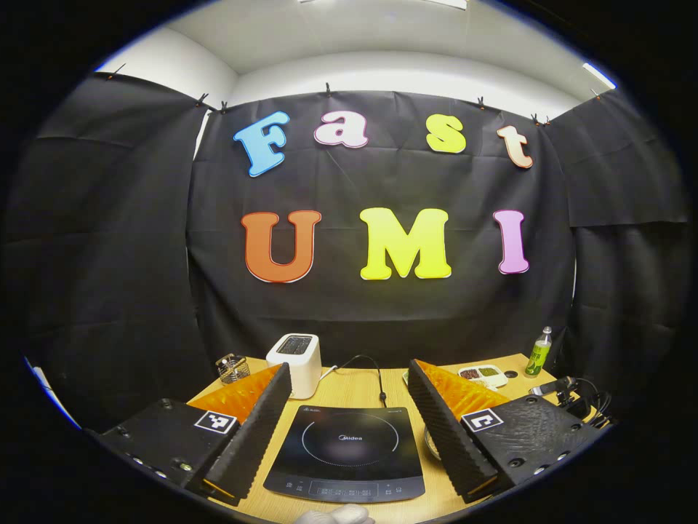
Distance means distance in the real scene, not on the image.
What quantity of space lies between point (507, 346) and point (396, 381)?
551 millimetres

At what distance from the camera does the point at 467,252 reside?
78.3cm

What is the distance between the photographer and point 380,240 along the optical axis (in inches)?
31.83

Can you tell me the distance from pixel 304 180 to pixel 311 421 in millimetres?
863

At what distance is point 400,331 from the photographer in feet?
2.630

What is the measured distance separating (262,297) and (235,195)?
46.1 centimetres

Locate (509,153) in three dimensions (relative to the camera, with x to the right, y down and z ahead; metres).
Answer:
(0.723, -0.568, 0.756)

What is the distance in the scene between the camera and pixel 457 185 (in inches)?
31.29

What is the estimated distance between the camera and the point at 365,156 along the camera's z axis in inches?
31.71

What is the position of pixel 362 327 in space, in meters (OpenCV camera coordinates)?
(0.048, 0.267, 0.808)

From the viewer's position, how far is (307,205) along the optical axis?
32.06 inches

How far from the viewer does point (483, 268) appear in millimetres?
776

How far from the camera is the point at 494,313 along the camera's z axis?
2.551ft

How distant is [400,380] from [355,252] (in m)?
0.516
